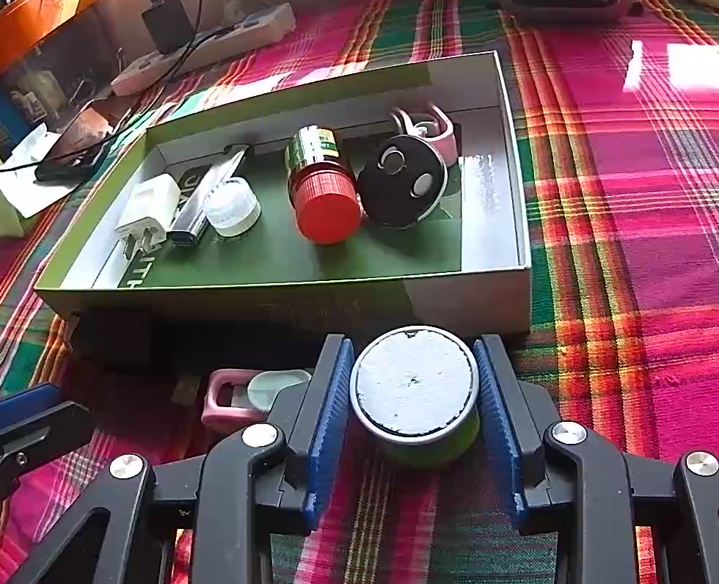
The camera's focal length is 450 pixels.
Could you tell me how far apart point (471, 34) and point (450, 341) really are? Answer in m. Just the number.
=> 0.303
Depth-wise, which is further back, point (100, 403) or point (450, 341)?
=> point (100, 403)
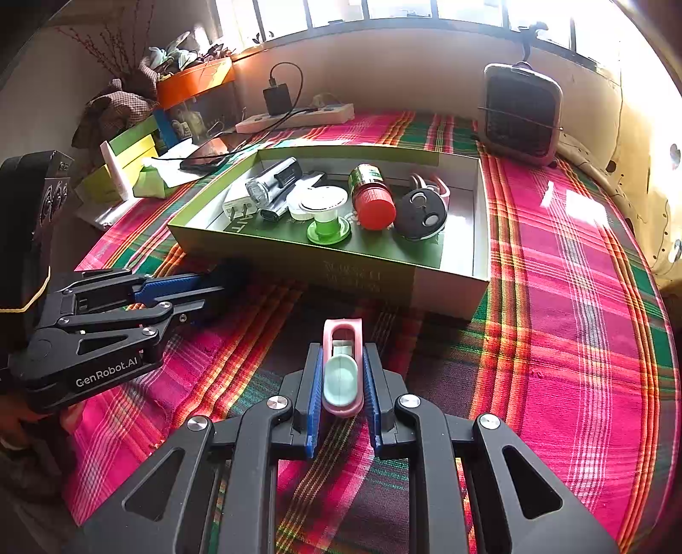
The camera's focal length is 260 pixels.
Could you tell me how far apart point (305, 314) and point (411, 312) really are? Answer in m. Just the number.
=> 0.062
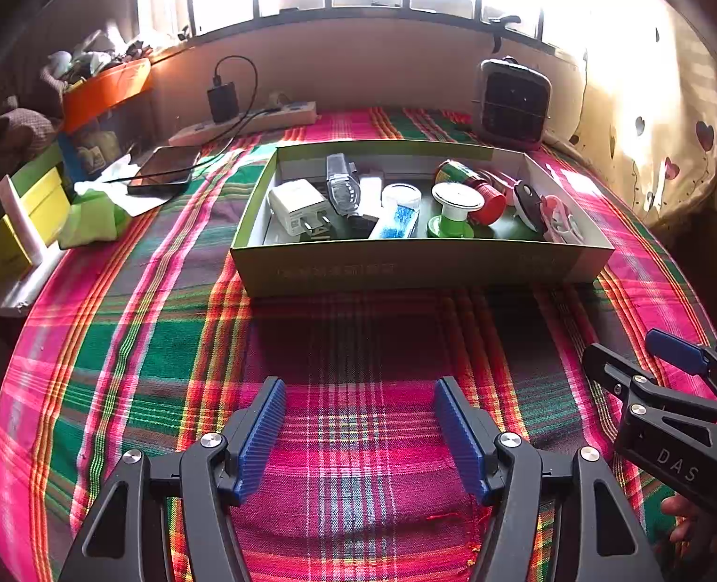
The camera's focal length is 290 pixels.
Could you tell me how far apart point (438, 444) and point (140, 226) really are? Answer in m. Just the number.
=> 0.310
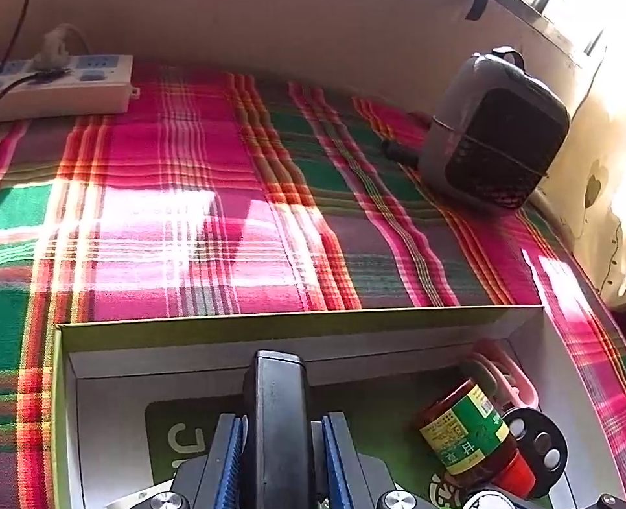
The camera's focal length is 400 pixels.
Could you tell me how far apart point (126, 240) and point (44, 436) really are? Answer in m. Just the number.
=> 0.101
